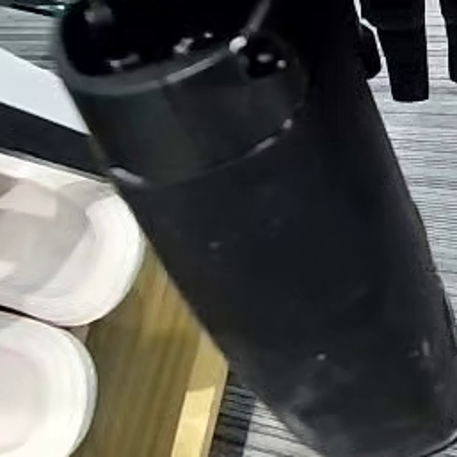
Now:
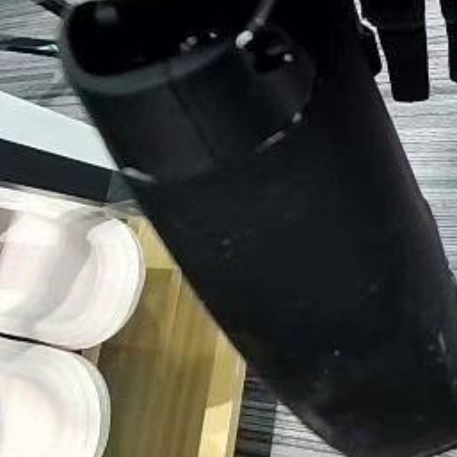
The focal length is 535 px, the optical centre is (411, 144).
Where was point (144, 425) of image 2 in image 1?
[122, 403]
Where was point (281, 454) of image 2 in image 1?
[257, 442]
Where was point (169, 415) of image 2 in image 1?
[148, 394]
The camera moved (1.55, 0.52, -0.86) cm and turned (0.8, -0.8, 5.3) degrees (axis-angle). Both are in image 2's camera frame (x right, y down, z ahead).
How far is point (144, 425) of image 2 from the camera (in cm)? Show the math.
In image 1: (122, 403)
Lens distortion: small
Corrected for the turn = (122, 403) rotated by (-0.8, 0.8, -5.3) degrees = (155, 436)
Shift in x = 155 - 144 = 11 px
Pixels from centre = 155 - 411 = -256 px
Depth = (focal length × move right - pixels from centre × move ahead) / shift = (535 × 1.55 - (-256) × (-0.86)) / 11 = (829.25 - 220.16) / 11 = 609.09 / 11 = 55.4 cm
